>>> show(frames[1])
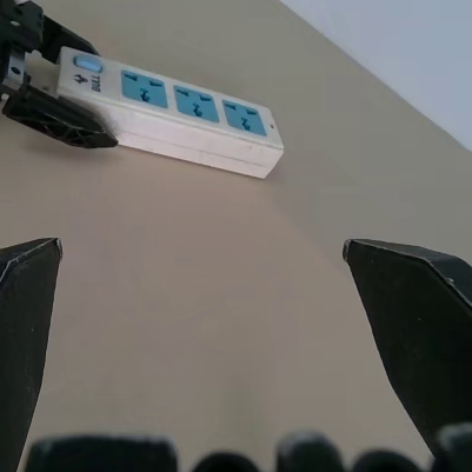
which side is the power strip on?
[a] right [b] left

b

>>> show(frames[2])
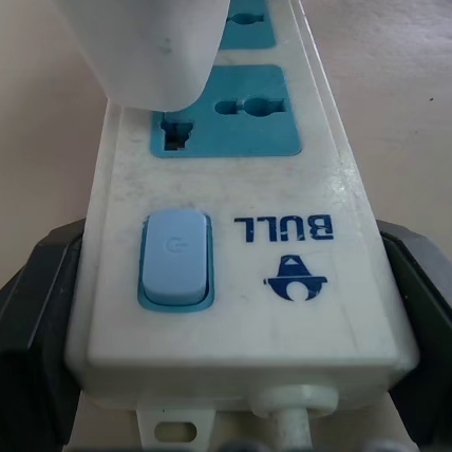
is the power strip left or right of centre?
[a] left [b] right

b

